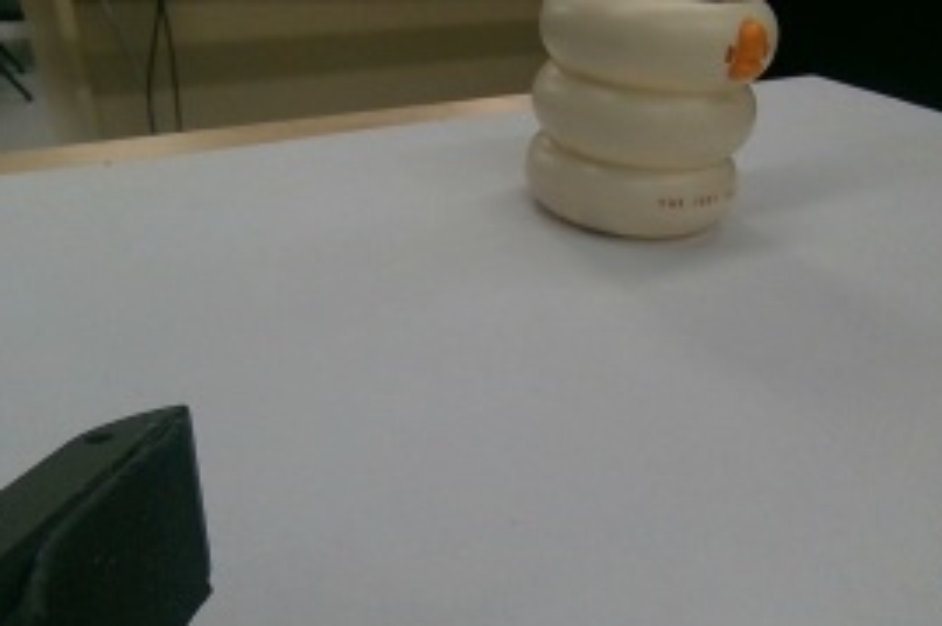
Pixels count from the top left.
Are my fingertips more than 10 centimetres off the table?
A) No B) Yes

A) No

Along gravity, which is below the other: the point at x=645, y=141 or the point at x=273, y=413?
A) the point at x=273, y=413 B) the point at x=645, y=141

A) the point at x=273, y=413

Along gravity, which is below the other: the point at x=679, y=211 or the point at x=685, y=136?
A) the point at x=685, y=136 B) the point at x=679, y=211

B) the point at x=679, y=211

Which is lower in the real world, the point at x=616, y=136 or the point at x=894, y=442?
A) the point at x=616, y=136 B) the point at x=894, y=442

B) the point at x=894, y=442

